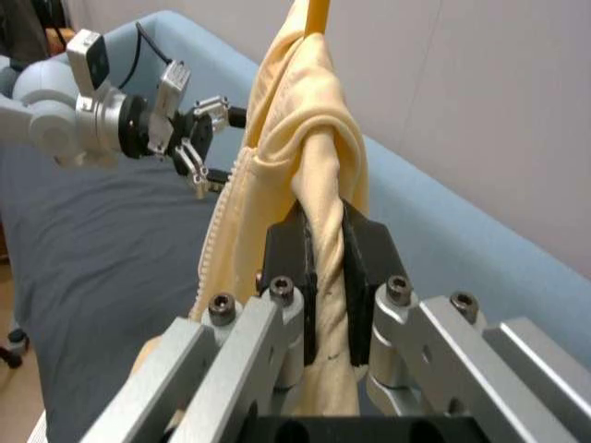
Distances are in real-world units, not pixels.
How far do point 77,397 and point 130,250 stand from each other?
301 millimetres

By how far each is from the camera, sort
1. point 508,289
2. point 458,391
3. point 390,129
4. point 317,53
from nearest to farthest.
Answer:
point 458,391 → point 317,53 → point 508,289 → point 390,129

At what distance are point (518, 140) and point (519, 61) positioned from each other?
0.107 m

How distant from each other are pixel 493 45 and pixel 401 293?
63.7 centimetres

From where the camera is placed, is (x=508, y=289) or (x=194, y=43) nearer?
(x=508, y=289)

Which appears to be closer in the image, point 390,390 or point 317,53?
point 390,390

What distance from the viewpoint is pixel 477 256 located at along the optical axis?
55.1 centimetres

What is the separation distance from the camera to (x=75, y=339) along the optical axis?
62.9 cm

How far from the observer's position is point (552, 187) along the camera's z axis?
0.541 m

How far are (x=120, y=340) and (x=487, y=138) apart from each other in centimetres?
82.0

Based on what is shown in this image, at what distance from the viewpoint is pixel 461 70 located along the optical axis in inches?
23.90

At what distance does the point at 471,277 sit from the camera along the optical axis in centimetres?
55.6

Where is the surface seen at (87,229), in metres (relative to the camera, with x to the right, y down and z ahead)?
(-0.565, 0.013, 0.816)

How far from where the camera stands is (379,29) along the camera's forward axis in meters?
0.700

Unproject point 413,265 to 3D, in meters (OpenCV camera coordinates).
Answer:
(0.254, 0.067, 0.638)

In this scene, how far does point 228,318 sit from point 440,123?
693mm

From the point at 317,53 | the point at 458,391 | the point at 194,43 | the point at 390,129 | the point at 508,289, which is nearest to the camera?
the point at 458,391

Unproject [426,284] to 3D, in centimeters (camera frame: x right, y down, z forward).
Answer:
(27.3, 9.5, 61.8)

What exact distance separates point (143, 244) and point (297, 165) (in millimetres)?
799

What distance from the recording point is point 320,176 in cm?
12.3

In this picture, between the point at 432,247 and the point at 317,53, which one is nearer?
the point at 317,53

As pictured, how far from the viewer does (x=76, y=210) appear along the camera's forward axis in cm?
85.3

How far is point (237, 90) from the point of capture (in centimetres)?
91.7
